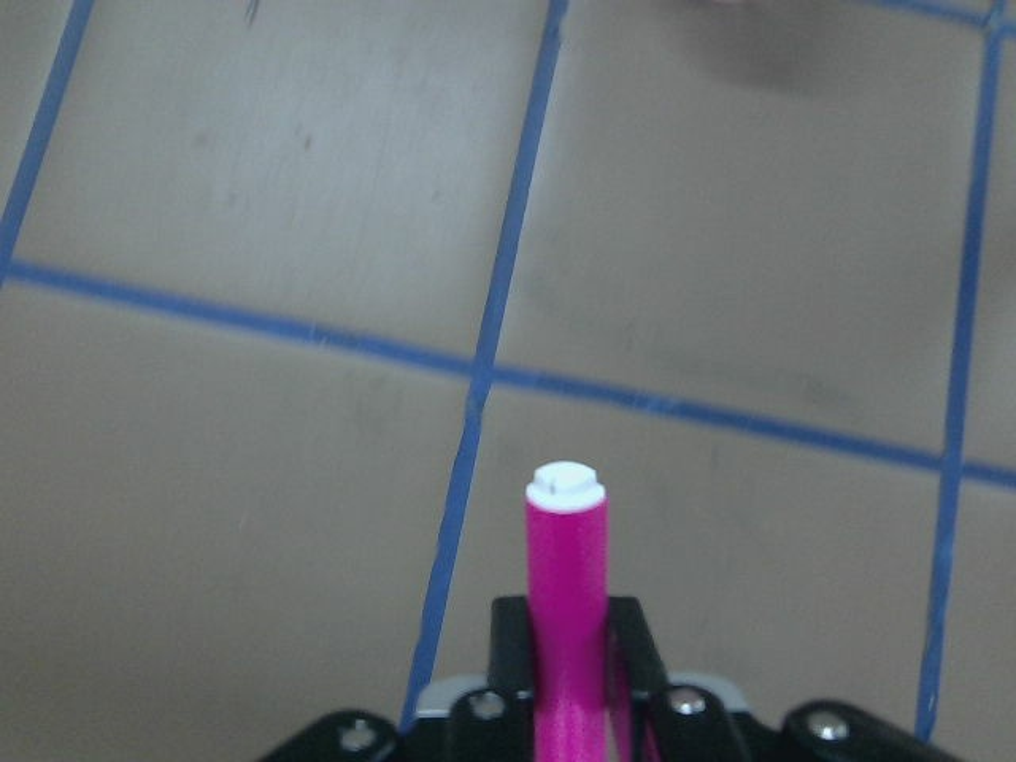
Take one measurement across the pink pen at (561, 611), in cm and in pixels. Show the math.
True span ≈ 1.5 cm
Edges: (531, 611), (607, 611)
Span in pixels = 607 - 531 = 76 px
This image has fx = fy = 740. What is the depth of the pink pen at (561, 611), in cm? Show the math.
Depth = focal length × true span / span in pixels = 740 × 1.5 / 76 = 14.6 cm
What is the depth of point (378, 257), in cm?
36.7
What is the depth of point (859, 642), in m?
0.35
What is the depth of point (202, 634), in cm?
33.4
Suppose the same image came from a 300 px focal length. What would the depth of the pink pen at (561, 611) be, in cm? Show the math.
Depth = focal length × true span / span in pixels = 300 × 1.5 / 76 = 5.9 cm
